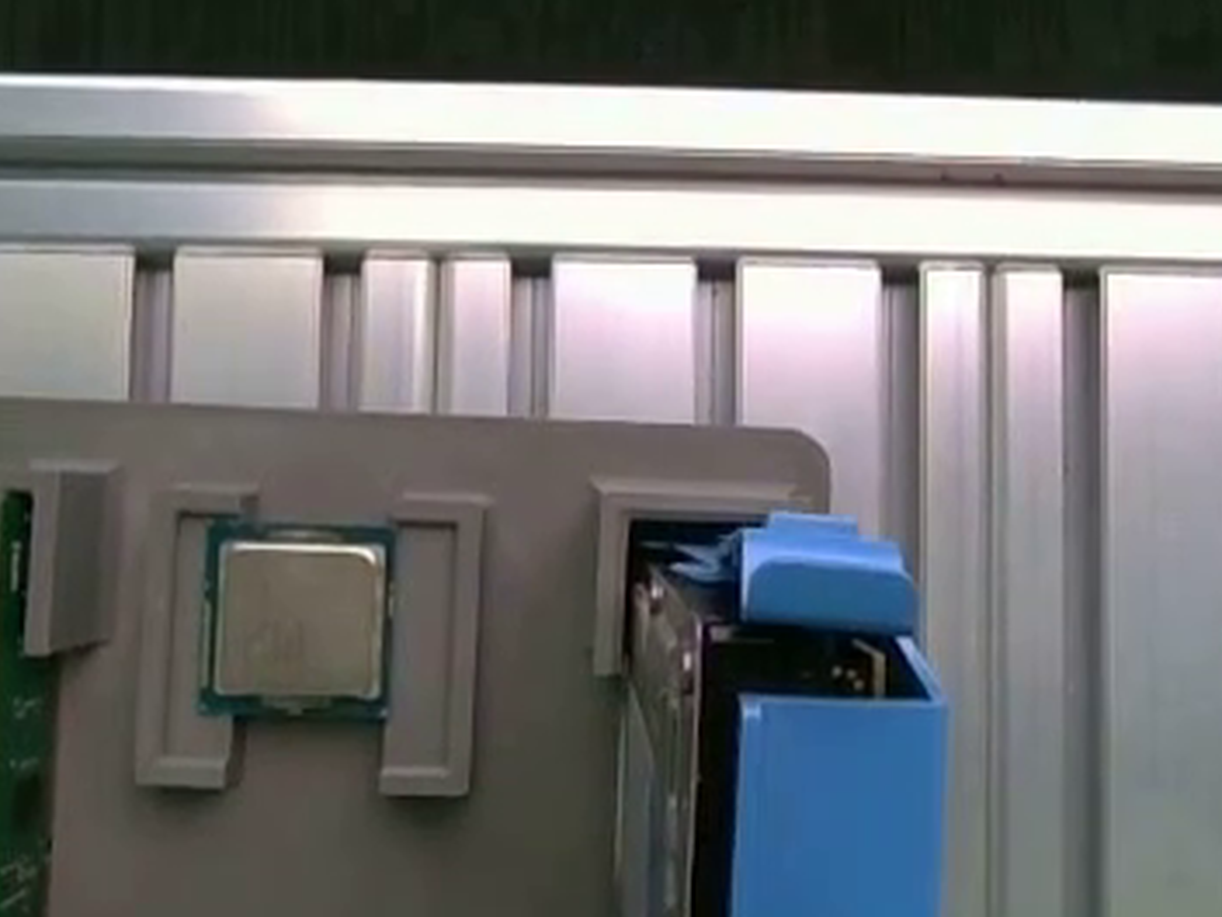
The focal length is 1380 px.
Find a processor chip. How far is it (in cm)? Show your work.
Position in the image: (293, 592)
Edge pixels: (295, 712), (300, 524)
Apparent size = sqrt((300 - 295)^2 + (712 - 524)^2) = 188 px
Real size ≈ 3.6 cm
Depth = focal length * real size / apparent size = 1380 * 3.6 / 188 = 26.4 cm
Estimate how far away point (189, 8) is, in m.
1.121
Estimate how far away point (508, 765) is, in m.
0.276
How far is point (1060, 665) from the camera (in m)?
0.293
